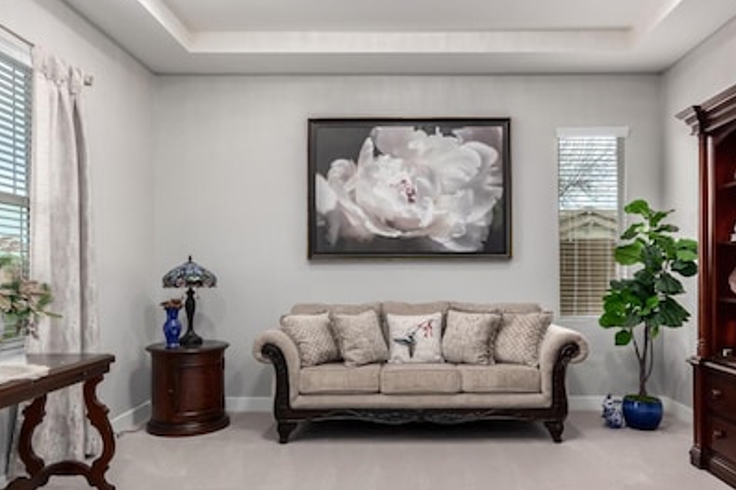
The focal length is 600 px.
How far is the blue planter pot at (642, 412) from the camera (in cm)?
443.8
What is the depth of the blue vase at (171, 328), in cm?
441.8
